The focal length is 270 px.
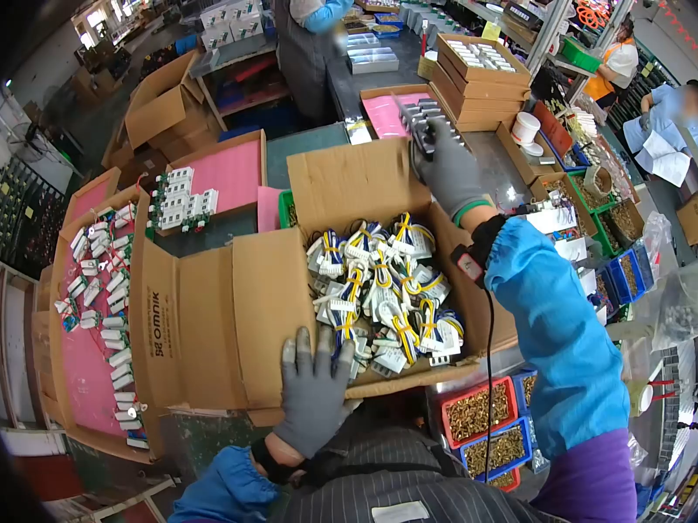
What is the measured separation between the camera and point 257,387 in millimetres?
346

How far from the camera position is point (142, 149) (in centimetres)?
135.3

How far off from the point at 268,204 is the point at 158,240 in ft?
1.418

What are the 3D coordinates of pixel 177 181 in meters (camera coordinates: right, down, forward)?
(-0.614, -0.282, 0.780)

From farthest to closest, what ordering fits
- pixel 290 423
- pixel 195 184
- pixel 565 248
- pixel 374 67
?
1. pixel 374 67
2. pixel 195 184
3. pixel 565 248
4. pixel 290 423

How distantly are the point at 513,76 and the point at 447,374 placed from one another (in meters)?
0.918

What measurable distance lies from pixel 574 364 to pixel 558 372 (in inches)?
0.73

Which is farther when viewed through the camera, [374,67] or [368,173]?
[374,67]

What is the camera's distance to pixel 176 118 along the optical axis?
3.216 ft

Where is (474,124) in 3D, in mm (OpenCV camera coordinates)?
(443, -494, 791)

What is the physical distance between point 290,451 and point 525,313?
0.339 meters

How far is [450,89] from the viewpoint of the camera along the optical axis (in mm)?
738

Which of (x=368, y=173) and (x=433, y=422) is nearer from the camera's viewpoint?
(x=368, y=173)

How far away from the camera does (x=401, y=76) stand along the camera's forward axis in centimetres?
94.8

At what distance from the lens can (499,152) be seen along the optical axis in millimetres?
805

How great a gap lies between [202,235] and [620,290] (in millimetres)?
1299

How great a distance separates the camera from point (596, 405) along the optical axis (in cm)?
13.5

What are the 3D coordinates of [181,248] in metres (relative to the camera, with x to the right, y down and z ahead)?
(-0.565, -0.044, 0.772)

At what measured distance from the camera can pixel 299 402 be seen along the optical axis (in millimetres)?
313

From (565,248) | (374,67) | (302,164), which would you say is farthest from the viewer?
(374,67)

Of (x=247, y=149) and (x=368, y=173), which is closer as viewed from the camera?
(x=368, y=173)

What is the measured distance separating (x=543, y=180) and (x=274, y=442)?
1.001m

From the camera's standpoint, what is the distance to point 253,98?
1.460 m
